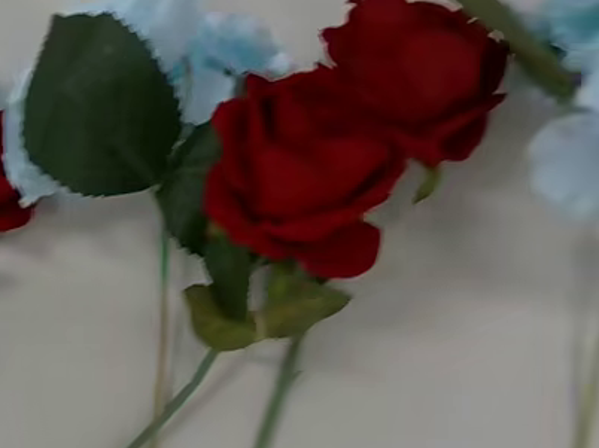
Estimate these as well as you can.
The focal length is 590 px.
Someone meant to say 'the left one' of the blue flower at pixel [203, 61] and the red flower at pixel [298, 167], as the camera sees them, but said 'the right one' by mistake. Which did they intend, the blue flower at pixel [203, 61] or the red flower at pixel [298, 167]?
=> The blue flower.
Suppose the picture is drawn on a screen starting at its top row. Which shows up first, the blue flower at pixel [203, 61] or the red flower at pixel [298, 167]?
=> The blue flower.
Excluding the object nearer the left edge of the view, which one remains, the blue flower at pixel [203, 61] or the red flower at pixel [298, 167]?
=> The red flower.
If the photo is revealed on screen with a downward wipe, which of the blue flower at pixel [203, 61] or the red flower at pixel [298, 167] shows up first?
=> The blue flower.
